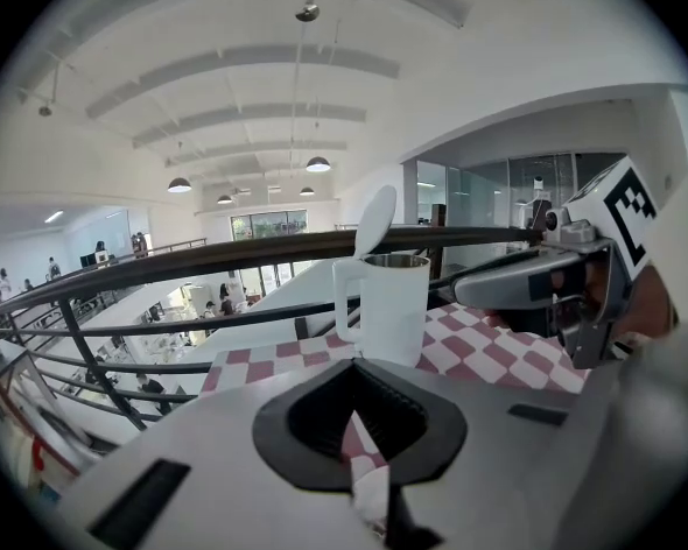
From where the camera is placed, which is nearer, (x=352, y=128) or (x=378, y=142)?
(x=378, y=142)

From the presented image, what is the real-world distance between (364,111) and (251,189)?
438.3cm

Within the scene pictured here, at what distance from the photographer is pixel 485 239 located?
0.69m

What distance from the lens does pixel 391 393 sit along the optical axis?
0.07 m

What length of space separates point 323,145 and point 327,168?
1860 mm

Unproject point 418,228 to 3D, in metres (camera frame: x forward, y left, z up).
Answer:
(0.570, -0.258, 0.160)

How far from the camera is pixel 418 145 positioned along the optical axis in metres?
2.12

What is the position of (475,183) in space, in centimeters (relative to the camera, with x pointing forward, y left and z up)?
(314.3, -300.0, 207.5)

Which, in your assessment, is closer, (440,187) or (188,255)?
(188,255)

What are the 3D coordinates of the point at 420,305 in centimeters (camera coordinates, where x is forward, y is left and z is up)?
(31.2, -14.3, -5.9)

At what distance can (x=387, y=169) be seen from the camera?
3.29 metres

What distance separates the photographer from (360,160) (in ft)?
13.38

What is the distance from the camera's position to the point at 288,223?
5.96m

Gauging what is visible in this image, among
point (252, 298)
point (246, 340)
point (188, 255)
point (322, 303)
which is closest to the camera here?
point (188, 255)

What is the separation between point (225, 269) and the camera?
16.93 inches

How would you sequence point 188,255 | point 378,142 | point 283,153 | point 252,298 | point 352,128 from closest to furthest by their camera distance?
point 188,255 < point 378,142 < point 352,128 < point 283,153 < point 252,298

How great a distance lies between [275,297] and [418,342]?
76.84 inches

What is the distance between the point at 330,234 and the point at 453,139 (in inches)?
97.91

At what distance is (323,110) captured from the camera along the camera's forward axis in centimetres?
294.8

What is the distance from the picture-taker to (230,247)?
41.5 cm

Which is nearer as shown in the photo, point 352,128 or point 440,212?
point 440,212

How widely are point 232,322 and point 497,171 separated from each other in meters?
4.57

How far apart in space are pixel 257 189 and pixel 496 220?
6.97m
